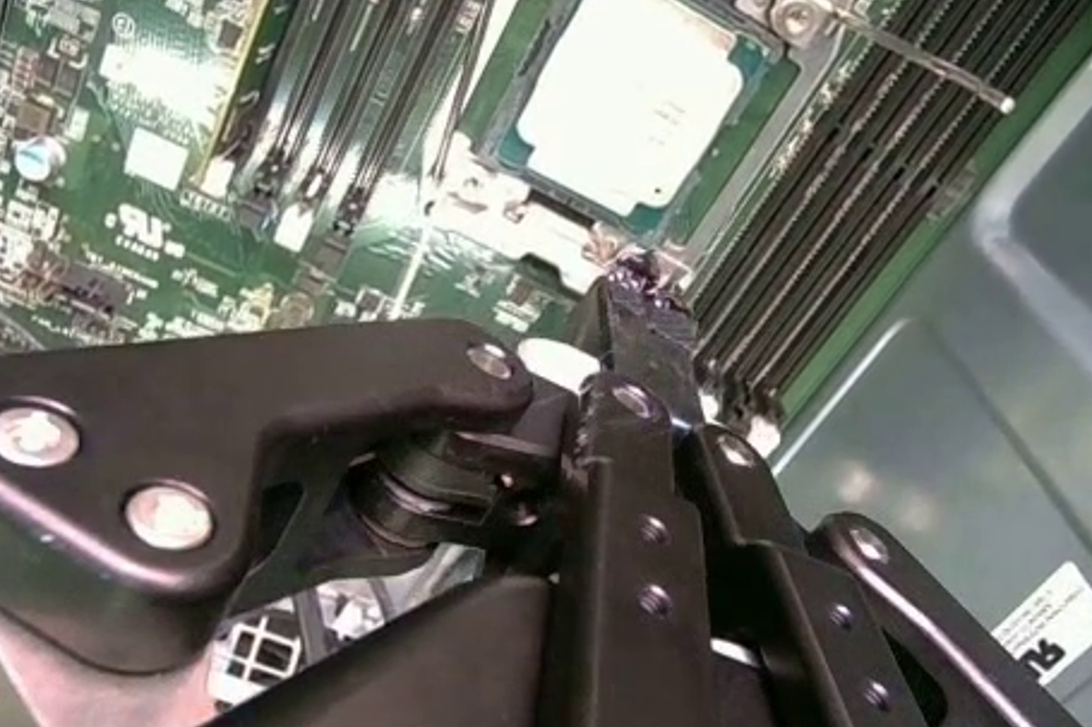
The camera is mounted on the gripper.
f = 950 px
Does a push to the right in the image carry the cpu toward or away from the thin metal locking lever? toward
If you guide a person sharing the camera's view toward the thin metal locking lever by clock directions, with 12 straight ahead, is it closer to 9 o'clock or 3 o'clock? 3 o'clock
